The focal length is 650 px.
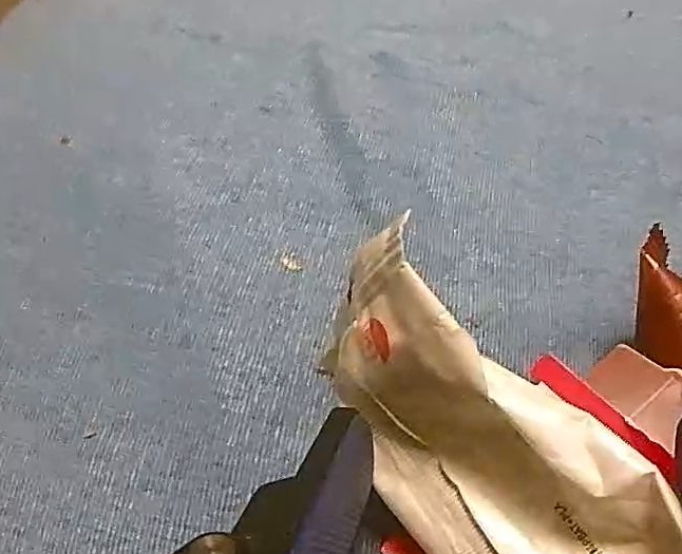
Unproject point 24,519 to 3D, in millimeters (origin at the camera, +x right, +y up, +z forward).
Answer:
(-80, -56, 136)

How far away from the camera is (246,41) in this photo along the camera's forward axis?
0.248 metres

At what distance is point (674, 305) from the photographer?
0.144 metres

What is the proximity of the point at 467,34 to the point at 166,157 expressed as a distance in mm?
144

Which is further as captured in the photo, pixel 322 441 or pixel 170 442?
pixel 170 442

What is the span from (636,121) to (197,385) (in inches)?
7.94

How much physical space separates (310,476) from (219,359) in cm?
7.5

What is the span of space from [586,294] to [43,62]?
220 millimetres

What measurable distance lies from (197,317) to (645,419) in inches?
4.54

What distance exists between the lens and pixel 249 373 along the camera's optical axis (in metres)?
0.165

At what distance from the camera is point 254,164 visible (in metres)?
0.208

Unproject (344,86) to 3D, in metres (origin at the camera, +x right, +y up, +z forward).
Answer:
(-0.001, 0.071, 0.236)

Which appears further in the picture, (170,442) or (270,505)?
(170,442)

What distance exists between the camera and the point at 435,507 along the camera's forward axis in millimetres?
115

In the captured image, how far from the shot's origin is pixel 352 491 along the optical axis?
0.107m

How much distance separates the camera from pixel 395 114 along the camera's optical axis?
9.02 inches

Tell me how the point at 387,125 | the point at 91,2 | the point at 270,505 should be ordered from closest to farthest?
the point at 270,505 < the point at 387,125 < the point at 91,2

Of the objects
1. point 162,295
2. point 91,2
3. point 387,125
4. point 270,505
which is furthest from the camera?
point 91,2

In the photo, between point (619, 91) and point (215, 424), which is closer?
point (215, 424)

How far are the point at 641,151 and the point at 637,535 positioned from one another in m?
0.182

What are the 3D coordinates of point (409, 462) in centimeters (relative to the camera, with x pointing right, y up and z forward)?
(1.2, -3.5, 11.9)

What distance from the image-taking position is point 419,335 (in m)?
0.110

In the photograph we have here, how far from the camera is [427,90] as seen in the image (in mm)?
240
